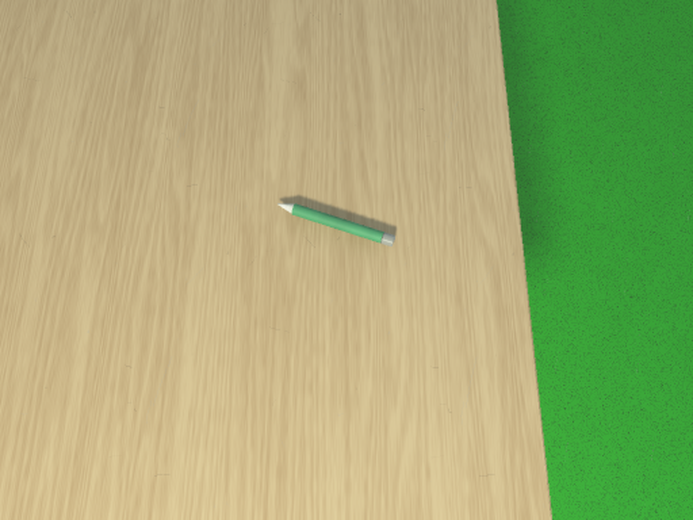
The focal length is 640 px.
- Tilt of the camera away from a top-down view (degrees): 22
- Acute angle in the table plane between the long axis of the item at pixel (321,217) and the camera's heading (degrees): 72
